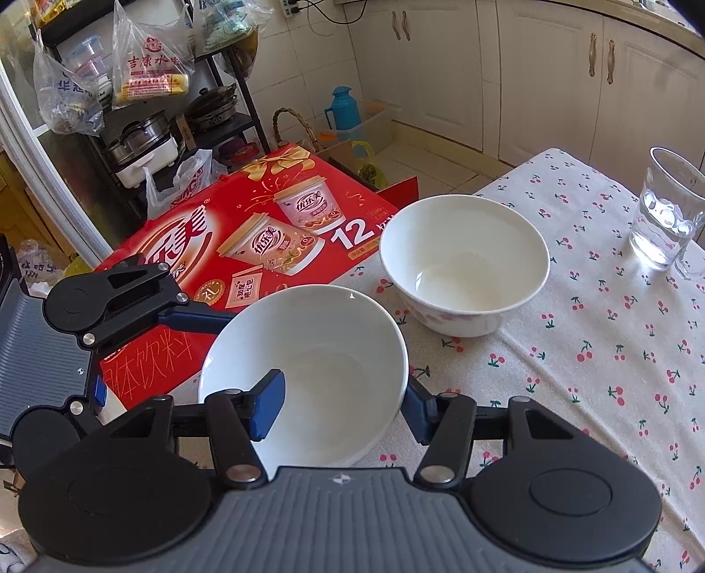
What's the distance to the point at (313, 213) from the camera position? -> Roughly 379 millimetres.
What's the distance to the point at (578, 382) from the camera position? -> Roughly 174 millimetres.
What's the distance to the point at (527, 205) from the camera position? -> Roughly 280 millimetres.
